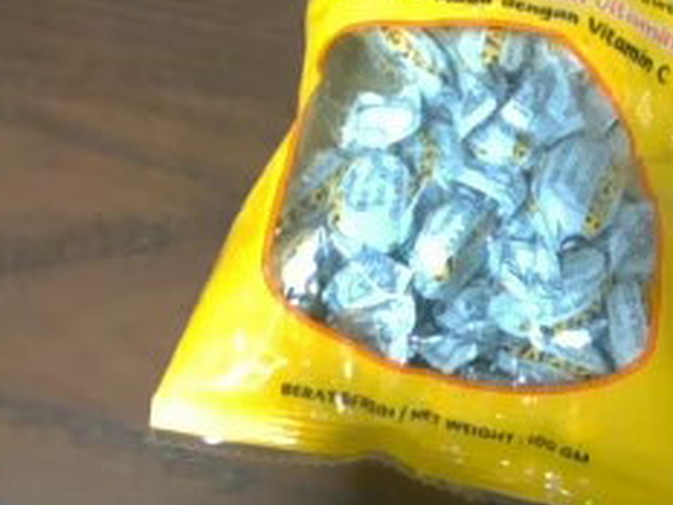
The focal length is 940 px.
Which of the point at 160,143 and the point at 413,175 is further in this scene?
the point at 160,143

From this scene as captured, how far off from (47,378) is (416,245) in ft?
0.285

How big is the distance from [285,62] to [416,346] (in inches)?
3.58

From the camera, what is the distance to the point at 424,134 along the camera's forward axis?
193mm

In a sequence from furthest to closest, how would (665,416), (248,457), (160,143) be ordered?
1. (160,143)
2. (248,457)
3. (665,416)

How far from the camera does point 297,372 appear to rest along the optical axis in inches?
7.31

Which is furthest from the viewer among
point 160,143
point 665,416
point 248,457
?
point 160,143

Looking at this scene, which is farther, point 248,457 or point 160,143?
point 160,143

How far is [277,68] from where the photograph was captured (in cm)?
23.9

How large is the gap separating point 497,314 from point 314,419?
41 mm

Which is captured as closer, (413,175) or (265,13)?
(413,175)

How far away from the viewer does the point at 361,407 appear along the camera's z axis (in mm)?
183

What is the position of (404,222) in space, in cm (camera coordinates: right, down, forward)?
(1.4, -0.6, 18.9)

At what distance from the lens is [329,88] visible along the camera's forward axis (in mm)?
198

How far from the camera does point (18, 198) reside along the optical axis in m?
0.228

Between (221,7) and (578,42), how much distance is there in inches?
3.77

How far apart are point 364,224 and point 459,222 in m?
0.019

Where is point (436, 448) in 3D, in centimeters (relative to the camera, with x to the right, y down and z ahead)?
(2.0, 3.8, 18.2)

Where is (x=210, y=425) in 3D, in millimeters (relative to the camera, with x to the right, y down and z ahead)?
(-25, 34, 190)

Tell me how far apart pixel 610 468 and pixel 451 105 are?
0.080 m

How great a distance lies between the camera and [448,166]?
0.191 metres

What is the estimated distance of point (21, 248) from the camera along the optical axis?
22.3 centimetres

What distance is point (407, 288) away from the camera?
186 millimetres
